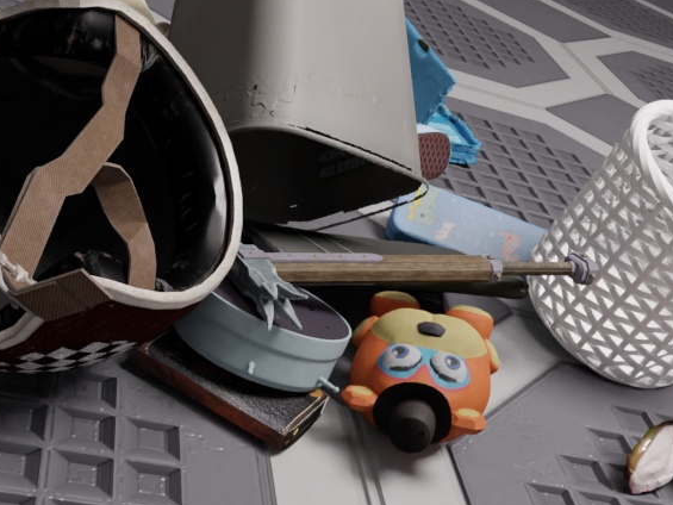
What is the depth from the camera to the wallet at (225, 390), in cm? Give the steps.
Opposite edges: (130, 358), (312, 425)
True span across the line of sight: about 13.4 cm
Span in pixels = sqrt((312 - 130)^2 + (425 - 358)^2) = 194 px
Focal length: about 1090 px
Distance from the camera = focal length * true span / span in pixels = 1090 * 13.4 / 194 = 75.3 cm
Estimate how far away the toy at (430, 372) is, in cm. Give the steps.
Opposite edges: (406, 293), (406, 453)
True span across the line of sight: about 11.6 cm
Span in pixels = 453 - 293 = 160 px
Distance from the camera = focal length * true span / span in pixels = 1090 * 11.6 / 160 = 79.0 cm
